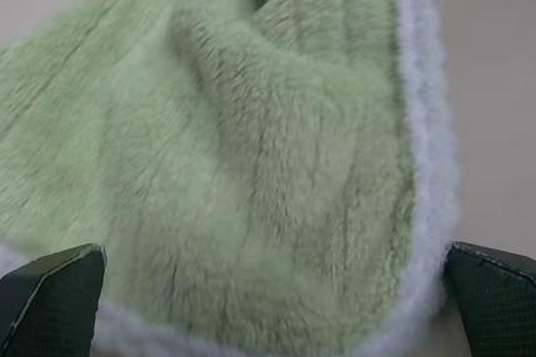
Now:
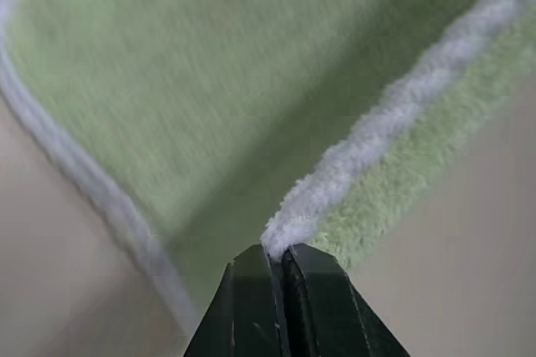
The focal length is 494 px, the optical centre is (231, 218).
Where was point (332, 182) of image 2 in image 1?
moved
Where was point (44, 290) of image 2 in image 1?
out of view
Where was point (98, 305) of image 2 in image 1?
out of view
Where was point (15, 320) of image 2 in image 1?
out of view
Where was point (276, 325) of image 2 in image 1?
on the gripper
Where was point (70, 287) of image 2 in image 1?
out of view
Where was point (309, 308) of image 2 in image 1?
on the gripper
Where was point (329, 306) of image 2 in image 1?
on the gripper
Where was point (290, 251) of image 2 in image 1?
on the gripper
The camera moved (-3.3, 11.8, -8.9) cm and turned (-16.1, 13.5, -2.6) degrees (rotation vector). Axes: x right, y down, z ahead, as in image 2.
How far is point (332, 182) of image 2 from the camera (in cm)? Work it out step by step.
In image 1: it moved, so can't triangulate
Estimated depth: about 10.8 cm
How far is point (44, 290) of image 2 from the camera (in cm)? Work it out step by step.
In image 1: out of view, so can't triangulate
Estimated depth: about 16.0 cm
